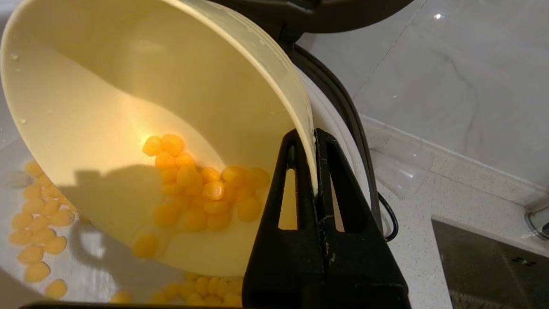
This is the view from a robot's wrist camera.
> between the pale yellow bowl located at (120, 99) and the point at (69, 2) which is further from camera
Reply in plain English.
Of the pale yellow bowl located at (120, 99) and the point at (69, 2), the more distant from the viewpoint is the pale yellow bowl located at (120, 99).
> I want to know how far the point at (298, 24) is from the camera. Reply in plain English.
From where the picture was taken, the point at (298, 24) is about 265 millimetres away.
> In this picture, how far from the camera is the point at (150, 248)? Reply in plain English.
Seen from the camera, the point at (150, 248) lies at a depth of 168 millimetres.
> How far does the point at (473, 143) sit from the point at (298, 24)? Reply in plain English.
Measured in 3D, the distance from the point at (298, 24) to the point at (473, 143) is 397 millimetres.
